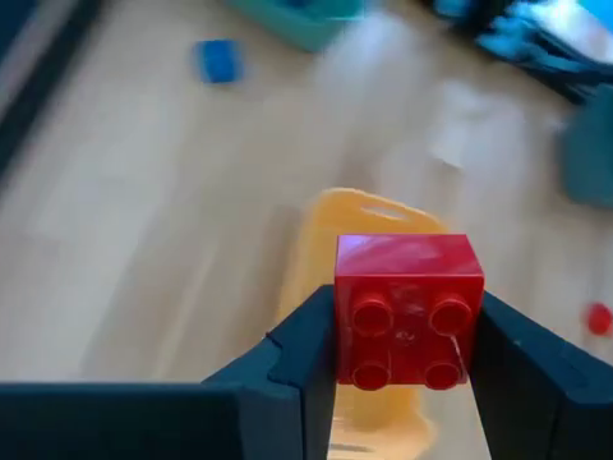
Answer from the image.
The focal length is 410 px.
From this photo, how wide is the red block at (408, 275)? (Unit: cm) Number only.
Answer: 3.0
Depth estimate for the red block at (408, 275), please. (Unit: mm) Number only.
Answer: 87
